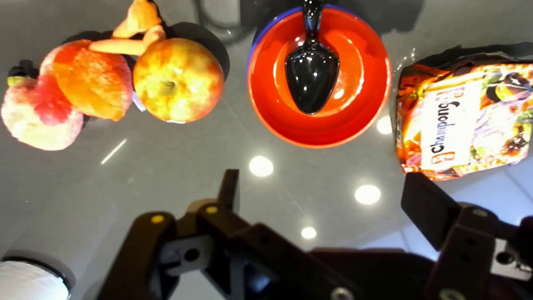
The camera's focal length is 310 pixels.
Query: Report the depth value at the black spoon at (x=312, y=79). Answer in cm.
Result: 31.6 centimeters
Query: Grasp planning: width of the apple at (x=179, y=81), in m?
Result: 0.082 meters
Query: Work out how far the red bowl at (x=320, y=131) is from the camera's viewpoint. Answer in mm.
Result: 344 millimeters
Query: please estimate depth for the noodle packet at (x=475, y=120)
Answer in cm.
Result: 33.1 centimeters
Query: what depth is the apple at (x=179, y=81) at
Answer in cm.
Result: 29.0 centimeters
